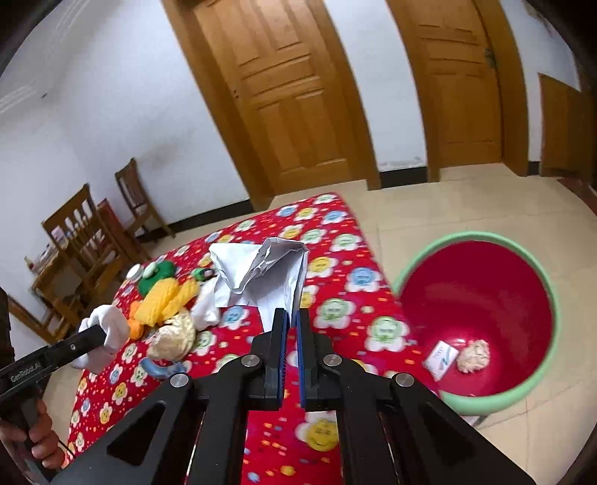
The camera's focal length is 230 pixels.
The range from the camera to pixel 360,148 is 1.32 metres.
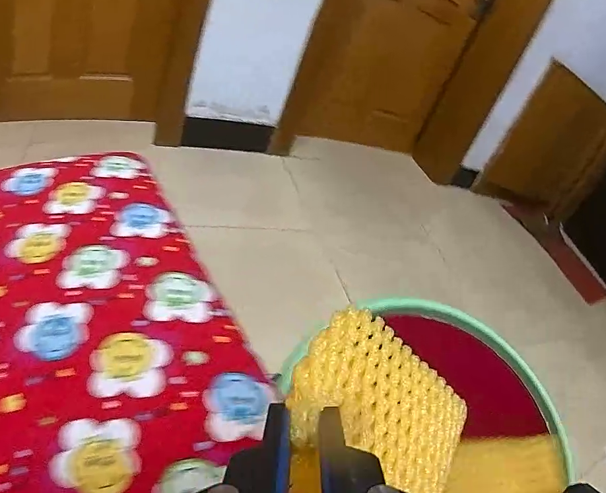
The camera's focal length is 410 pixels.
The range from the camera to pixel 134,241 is 0.24 metres.
